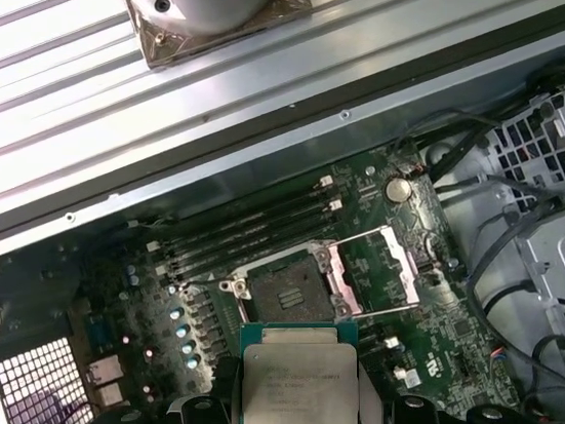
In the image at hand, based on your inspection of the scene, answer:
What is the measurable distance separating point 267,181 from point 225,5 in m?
0.15

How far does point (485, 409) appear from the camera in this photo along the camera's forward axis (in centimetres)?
10.8

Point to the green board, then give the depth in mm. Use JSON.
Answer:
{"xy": [461, 347], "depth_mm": 328}

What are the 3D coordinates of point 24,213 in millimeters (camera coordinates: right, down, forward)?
(-122, 0, 188)

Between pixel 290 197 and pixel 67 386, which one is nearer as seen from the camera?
pixel 67 386

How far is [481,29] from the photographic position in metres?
0.36

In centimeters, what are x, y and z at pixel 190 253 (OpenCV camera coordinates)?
(-7.6, 3.4, 33.2)

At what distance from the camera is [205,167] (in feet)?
0.62

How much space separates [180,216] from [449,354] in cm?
24.5

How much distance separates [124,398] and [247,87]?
278 millimetres

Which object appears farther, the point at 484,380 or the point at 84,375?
the point at 484,380

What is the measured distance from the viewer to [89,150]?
36.7 centimetres

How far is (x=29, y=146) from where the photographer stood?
1.200ft

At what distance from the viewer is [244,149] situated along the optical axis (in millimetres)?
191

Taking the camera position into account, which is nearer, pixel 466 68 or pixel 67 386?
pixel 466 68

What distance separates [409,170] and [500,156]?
0.254 feet

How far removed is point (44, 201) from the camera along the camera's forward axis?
0.619 ft

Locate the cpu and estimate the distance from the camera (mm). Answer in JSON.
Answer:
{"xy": [299, 391], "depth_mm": 150}

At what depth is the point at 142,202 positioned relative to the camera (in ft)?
0.62
